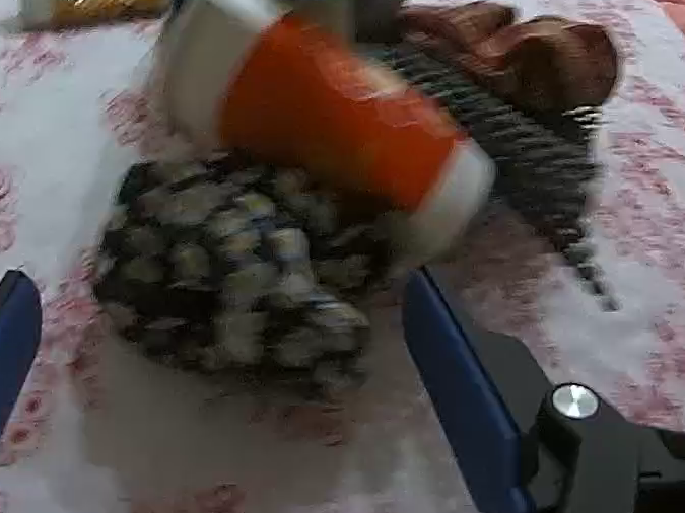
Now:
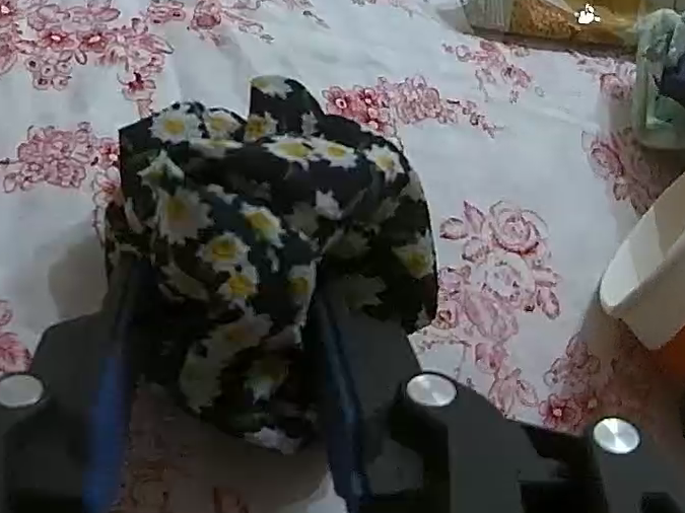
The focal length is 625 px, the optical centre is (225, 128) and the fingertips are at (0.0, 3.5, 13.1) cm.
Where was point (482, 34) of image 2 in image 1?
[31, 32]
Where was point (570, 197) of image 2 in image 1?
[62, 150]
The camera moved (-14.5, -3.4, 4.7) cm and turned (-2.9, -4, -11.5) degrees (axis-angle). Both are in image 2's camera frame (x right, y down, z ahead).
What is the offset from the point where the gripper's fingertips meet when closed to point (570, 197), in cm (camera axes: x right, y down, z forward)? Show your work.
Same point in image 1: (62, 150)
Lens distortion: too large to triangulate
Depth: about 16.7 cm
Right of the camera: about 10.4 cm
Down from the camera: about 2.1 cm
Offset = (right, down, depth) - fingertips = (10.4, 2.1, 16.7) - (0.0, 3.5, 13.1) = (10.4, -1.4, 3.6) cm
If I closed now, would that point be between the fingertips? no
